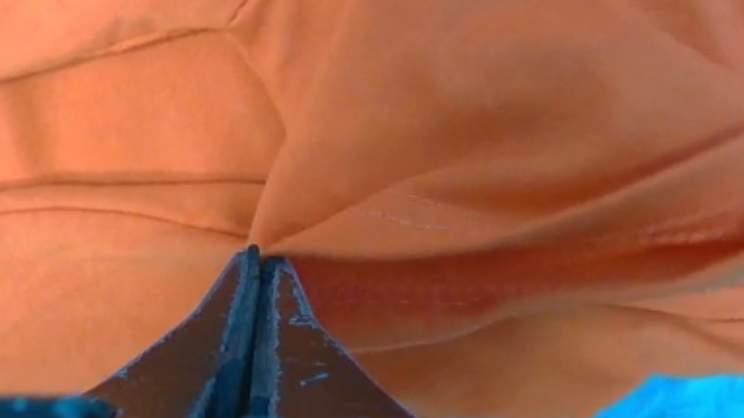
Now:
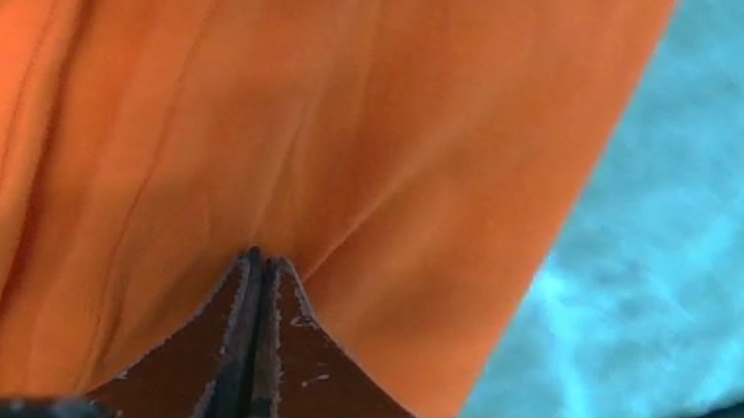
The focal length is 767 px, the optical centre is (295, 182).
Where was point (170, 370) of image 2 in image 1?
on the gripper
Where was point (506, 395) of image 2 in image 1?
out of view
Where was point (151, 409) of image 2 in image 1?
on the gripper
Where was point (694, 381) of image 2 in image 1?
out of view
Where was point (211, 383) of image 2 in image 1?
on the gripper
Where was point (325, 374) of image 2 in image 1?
on the gripper
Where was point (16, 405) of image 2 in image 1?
on the gripper
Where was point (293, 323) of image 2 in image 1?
on the gripper
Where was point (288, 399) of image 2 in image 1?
on the gripper
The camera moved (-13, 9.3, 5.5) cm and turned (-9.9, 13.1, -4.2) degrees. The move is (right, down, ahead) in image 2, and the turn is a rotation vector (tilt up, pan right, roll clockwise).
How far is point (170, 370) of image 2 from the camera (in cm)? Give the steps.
In image 1: it moves with the camera, so can't triangulate
Depth by eye ≈ 8.9 cm
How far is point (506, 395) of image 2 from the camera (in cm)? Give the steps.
In image 1: out of view, so can't triangulate
Depth by eye ≈ 19.2 cm
